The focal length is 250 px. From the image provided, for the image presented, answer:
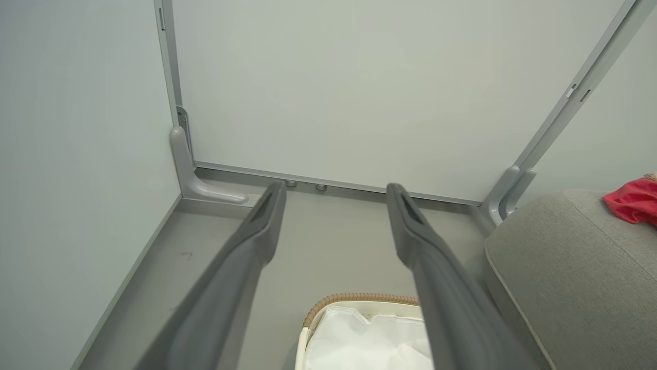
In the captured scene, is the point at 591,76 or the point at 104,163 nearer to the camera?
the point at 104,163

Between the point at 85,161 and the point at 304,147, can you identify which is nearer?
the point at 85,161

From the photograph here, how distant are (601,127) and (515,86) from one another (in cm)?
34.9

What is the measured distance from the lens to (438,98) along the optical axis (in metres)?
0.627

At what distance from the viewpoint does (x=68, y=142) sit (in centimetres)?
26.8

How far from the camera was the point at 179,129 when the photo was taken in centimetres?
51.3

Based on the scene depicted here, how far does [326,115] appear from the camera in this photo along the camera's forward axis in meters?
0.642

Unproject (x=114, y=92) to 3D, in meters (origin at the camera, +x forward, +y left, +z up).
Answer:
(0.329, 0.293, 0.115)

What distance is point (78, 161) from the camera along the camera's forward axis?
287mm

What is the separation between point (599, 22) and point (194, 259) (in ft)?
3.553

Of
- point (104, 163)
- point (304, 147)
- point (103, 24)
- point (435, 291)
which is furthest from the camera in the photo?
point (304, 147)

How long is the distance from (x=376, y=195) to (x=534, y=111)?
0.513 meters

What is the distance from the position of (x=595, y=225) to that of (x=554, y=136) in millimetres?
403

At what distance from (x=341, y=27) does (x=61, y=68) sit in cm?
46.2

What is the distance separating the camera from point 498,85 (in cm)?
61.2

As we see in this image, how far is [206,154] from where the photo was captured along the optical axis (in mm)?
694

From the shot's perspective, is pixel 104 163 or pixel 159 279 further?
pixel 159 279

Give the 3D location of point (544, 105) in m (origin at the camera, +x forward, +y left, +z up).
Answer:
(0.649, -0.580, 0.191)

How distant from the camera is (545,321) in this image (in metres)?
0.438

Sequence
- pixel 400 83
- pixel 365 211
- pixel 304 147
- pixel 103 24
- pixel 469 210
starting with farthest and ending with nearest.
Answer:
pixel 469 210 > pixel 365 211 > pixel 304 147 > pixel 400 83 > pixel 103 24

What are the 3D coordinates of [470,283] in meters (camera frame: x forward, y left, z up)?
(0.065, -0.038, -0.028)

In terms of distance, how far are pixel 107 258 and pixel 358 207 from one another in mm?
626

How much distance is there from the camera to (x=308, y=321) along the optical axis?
0.367 metres
